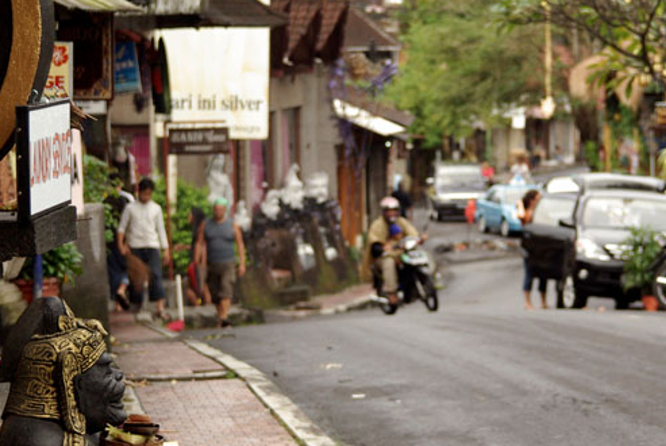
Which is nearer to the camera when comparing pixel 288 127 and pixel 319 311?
pixel 319 311

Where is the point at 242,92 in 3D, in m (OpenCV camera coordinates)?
(-1.44, -2.08, 25.15)

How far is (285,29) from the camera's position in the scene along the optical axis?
3439 centimetres

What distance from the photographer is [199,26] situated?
1954 centimetres

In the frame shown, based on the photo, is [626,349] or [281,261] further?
[281,261]

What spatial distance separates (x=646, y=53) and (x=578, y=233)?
3027 millimetres

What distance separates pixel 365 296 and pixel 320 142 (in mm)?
9088

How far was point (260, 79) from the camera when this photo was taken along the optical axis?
25239 mm

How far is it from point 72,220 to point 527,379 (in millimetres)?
7372

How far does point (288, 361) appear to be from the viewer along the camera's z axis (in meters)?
14.4

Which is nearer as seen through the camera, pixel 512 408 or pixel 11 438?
pixel 11 438

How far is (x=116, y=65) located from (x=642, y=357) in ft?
25.4

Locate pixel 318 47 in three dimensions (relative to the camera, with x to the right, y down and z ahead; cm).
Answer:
(-36, -431, 3884)

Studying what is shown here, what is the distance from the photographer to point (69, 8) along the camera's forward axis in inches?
520

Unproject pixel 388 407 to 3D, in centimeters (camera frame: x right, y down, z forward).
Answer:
(40, 134, 1141)

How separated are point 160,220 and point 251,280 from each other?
29.3 ft

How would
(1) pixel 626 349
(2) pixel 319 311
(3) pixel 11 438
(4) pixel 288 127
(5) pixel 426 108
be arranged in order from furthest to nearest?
1. (5) pixel 426 108
2. (4) pixel 288 127
3. (2) pixel 319 311
4. (1) pixel 626 349
5. (3) pixel 11 438

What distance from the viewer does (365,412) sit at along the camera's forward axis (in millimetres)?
11224

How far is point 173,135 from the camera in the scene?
23738mm

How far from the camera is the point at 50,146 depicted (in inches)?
204

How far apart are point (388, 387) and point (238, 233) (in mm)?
12075

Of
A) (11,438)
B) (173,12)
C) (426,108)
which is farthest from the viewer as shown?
(426,108)

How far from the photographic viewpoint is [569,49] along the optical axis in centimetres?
6400
